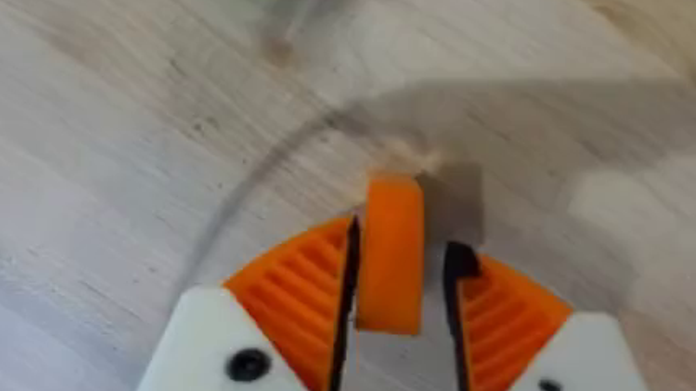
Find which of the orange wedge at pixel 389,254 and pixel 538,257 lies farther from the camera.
Pixel 538,257
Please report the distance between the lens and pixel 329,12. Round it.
10 in
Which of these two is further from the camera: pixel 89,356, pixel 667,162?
Pixel 89,356
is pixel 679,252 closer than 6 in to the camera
Nope
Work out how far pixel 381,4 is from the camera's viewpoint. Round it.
10 in
